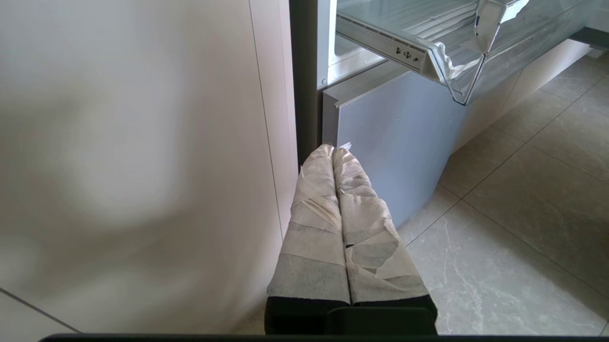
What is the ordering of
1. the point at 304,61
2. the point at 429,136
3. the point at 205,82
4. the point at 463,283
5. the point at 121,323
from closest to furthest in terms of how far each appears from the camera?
the point at 205,82 → the point at 304,61 → the point at 121,323 → the point at 429,136 → the point at 463,283

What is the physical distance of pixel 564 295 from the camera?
1.107 m

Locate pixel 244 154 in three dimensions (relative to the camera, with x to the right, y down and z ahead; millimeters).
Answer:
(-111, -36, 586)

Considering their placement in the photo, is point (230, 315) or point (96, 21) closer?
point (96, 21)

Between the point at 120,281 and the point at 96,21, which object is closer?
the point at 96,21

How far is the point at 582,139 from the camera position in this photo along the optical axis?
1661mm

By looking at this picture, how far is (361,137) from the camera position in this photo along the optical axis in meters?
0.654

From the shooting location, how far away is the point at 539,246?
48.88 inches

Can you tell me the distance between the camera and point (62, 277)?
493 millimetres

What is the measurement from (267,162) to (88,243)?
13.05 inches

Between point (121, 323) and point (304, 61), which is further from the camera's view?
point (121, 323)

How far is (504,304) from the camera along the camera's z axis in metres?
1.089

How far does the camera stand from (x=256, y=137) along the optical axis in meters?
0.579

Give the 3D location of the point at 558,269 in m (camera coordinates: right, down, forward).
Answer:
(0.967, 0.365, 1.175)

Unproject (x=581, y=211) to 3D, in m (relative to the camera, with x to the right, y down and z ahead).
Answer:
(1.211, 0.167, 1.355)

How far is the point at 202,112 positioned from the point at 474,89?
399 mm

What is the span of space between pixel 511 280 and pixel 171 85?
4.273 feet

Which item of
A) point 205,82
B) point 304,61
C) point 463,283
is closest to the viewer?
point 205,82

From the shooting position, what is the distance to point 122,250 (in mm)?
536

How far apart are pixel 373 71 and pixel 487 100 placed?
3.209ft

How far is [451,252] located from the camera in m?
1.224

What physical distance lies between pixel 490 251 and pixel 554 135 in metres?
0.932

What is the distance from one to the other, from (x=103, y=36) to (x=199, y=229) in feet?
1.289
